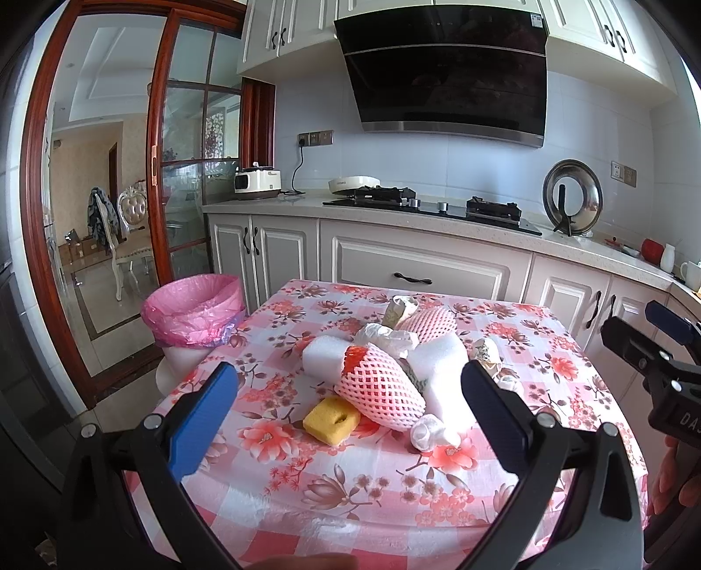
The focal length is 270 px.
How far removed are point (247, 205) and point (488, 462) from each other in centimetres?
122.1

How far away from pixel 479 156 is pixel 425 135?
0.957 feet

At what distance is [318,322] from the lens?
1.943ft

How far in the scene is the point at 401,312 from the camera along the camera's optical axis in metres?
0.496

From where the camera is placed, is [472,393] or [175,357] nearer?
[472,393]

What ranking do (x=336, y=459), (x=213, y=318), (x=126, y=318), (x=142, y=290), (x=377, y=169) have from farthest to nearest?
(x=142, y=290) → (x=126, y=318) → (x=377, y=169) → (x=213, y=318) → (x=336, y=459)

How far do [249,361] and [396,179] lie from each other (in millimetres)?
1211

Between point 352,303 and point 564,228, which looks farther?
point 564,228

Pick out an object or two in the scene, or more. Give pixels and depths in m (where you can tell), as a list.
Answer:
- yellow sponge (332, 420): 0.312 m
- flowery pink tablecloth (333, 478): 0.260 m
- pink net foam sleeve (380, 385)
- pink-bagged bin (193, 317): 0.453 m

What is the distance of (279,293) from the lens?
0.727m

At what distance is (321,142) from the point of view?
1.455 meters

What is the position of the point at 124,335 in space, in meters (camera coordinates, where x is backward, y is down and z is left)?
(-1.437, 0.339, 1.642)

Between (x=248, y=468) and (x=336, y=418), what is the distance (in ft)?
0.435

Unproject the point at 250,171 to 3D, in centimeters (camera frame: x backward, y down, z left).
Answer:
(-132.3, -64.5, 54.6)

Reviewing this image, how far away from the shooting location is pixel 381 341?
40.9cm

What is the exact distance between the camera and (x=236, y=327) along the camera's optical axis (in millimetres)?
550

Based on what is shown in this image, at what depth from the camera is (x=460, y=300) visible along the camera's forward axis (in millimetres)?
711

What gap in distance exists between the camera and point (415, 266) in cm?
85.8
